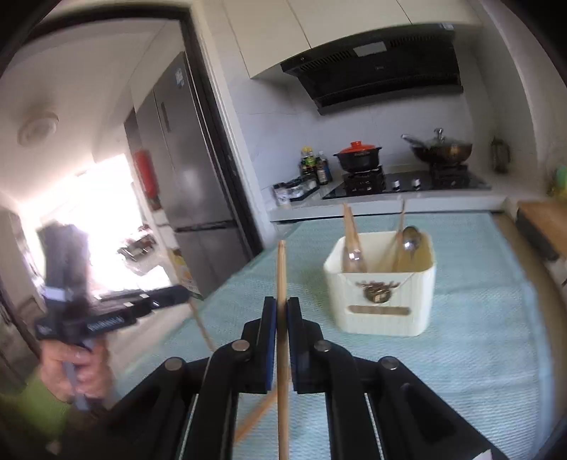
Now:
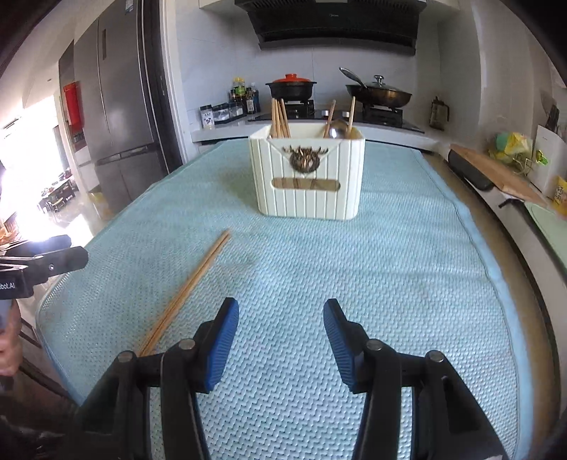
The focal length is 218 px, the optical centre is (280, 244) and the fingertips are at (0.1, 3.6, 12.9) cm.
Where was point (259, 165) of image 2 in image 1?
[335, 293]
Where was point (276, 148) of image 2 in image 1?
[351, 282]
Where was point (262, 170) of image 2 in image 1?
[338, 298]
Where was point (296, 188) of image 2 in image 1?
[369, 313]
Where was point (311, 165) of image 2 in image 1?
[384, 296]
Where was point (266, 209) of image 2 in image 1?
[343, 327]
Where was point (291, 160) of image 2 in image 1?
[365, 292]
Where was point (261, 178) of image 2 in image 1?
[337, 303]
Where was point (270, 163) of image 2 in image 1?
[346, 293]
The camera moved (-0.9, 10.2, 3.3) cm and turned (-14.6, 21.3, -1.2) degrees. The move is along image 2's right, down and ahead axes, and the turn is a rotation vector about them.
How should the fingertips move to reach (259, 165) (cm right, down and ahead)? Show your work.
In image 1: (335, 293)
Lens distortion: too large to triangulate
Depth ≈ 29.0 cm
Right of the camera ≈ -2.9 cm
Down from the camera ≈ -11.2 cm
Offset = (right, down, depth) - fingertips = (-2.9, -11.2, 29.0) - (0.1, 3.6, 12.9) = (-3.0, -14.8, 16.1) cm
Between the fingers? no
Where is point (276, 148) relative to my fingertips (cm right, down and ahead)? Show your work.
In image 1: (351, 282)
Lens distortion: too large to triangulate
Depth ≈ 26.7 cm
Right of the camera ≈ -0.5 cm
Down from the camera ≈ -12.7 cm
Offset = (right, down, depth) - fingertips = (-0.5, -12.7, 26.7) - (0.1, 3.6, 12.9) = (-0.6, -16.3, 13.8) cm
Between the fingers? no
